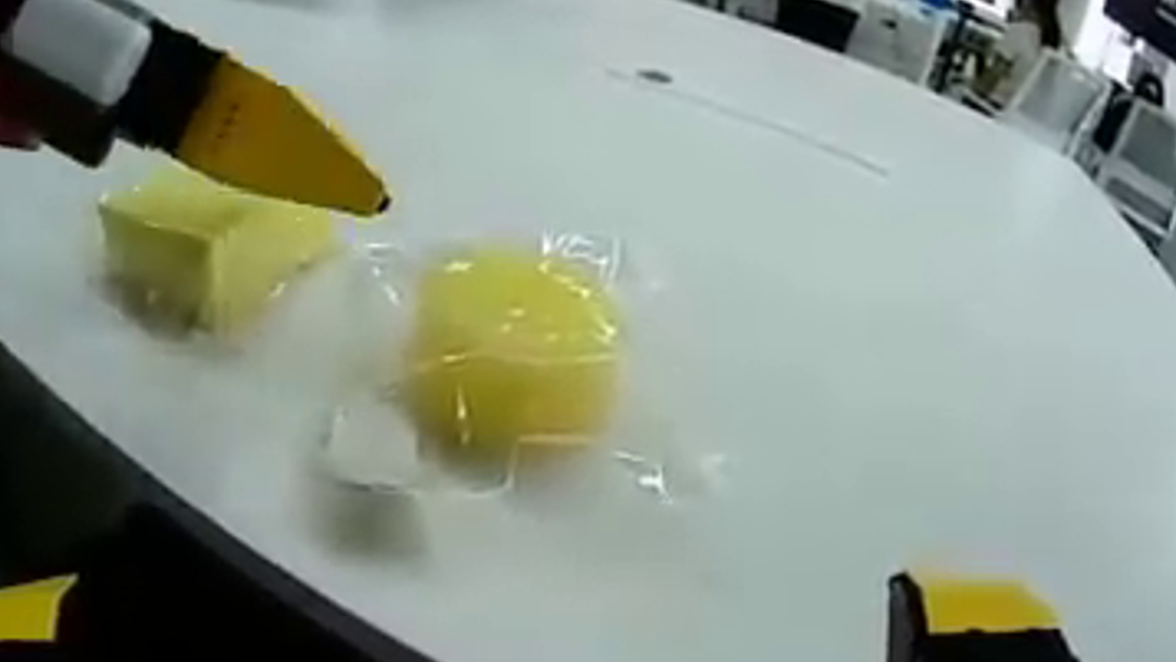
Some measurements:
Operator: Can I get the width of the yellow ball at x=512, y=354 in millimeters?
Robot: Around 71 millimeters.
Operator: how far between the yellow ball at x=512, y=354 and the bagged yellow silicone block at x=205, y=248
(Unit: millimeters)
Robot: Around 124 millimeters.
